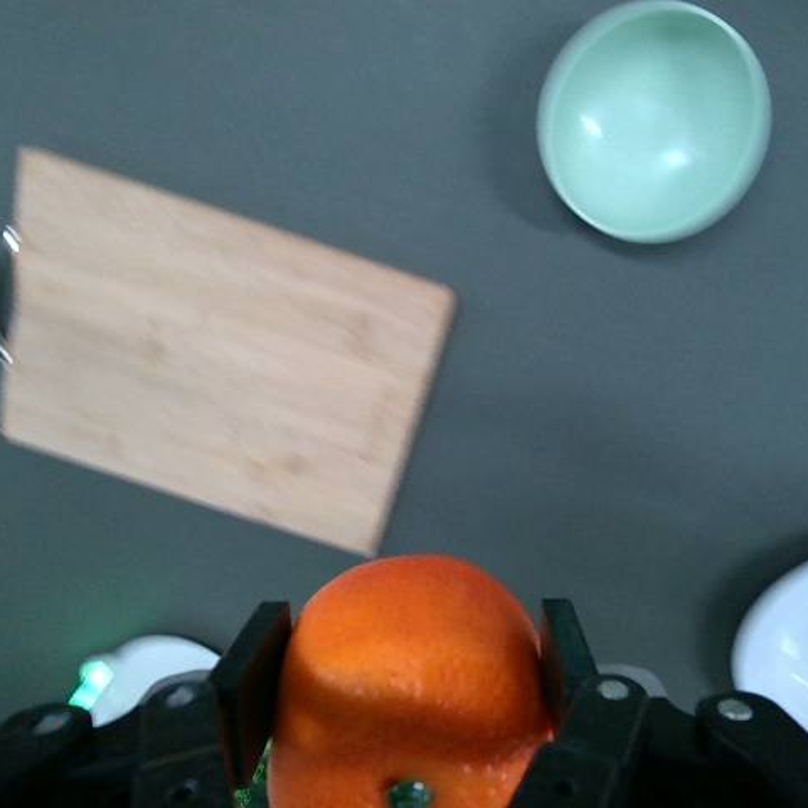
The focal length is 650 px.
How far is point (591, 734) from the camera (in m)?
0.098
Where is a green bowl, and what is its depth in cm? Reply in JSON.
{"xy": [657, 96], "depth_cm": 43.0}
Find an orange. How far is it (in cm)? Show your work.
Location: (413, 669)
Edge pixels: (281, 681), (541, 681)
Size in the image = 541 - 281 = 260 px
Physical size ≈ 5.4 cm
Depth = focal length × physical size / size in the image = 650 × 5.4 / 260 = 13.5 cm
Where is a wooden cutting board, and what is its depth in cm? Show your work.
Location: (229, 362)
Edge pixels: (13, 292), (416, 423)
Size in the image = √((416 - 13)² + (423 - 292)²) = 424 px
Physical size ≈ 33.3 cm
Depth = focal length × physical size / size in the image = 650 × 33.3 / 424 = 51.0 cm
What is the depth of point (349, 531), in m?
0.558
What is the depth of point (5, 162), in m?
0.486
